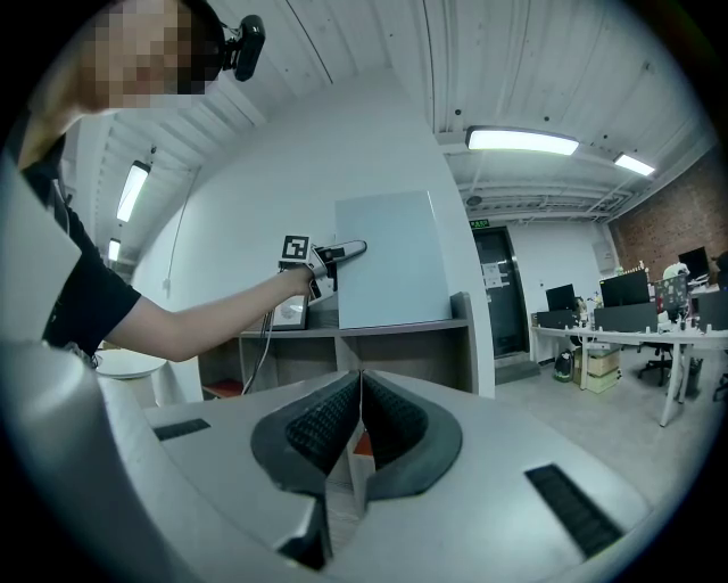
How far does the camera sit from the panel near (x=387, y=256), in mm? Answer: around 385 millimetres
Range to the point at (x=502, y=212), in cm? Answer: around 246.7 centimetres
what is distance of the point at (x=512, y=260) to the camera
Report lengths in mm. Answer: around 2666 millimetres
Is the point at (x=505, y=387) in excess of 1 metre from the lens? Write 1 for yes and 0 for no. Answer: 1
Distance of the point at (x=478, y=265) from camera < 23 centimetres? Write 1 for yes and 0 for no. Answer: 0
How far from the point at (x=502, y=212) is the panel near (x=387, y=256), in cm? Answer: around 346.0 centimetres
